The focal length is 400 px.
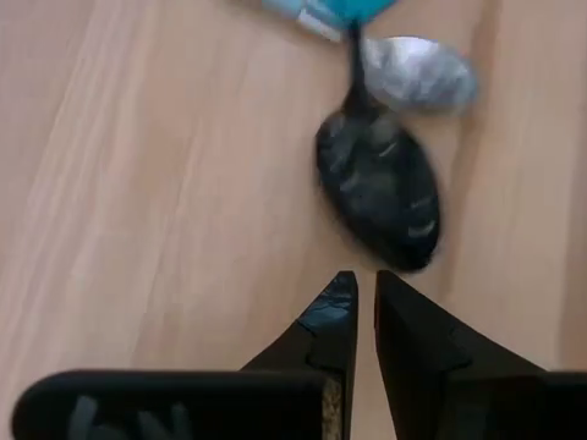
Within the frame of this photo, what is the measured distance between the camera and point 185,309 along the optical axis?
0.423 feet

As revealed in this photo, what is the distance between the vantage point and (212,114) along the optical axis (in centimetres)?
14.0

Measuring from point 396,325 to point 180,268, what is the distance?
7.8 cm

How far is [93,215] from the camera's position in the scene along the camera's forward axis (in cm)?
13.3

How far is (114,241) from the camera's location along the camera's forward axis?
13.2cm

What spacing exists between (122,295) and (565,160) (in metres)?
0.16

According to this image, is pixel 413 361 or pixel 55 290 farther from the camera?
pixel 55 290

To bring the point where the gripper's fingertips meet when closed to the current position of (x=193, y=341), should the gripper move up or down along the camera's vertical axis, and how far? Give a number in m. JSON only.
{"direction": "down", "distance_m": 0.018}

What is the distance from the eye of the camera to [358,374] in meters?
0.13

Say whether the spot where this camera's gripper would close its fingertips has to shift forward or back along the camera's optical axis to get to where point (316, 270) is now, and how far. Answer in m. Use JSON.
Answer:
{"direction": "forward", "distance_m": 0.024}

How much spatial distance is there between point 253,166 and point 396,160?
0.05 m

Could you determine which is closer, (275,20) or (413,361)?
(413,361)

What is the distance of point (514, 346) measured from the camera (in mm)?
129

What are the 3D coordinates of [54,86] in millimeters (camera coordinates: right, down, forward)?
(-81, -45, 140)

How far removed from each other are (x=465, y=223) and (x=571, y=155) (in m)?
0.05

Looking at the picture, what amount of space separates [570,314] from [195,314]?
12.9 cm

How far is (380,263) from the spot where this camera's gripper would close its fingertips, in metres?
0.03

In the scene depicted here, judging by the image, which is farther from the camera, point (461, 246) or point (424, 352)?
point (461, 246)

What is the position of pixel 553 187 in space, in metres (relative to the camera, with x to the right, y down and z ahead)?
(0.096, -0.012, 0.139)

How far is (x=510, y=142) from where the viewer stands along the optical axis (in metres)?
0.14

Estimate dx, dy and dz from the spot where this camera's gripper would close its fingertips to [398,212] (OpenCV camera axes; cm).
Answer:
(1.2, -2.2, 0.7)

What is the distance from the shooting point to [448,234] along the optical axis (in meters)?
0.14

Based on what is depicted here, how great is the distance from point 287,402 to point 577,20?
0.19m

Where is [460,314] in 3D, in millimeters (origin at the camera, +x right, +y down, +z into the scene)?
(57, 32, 131)

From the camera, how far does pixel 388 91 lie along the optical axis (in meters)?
0.14
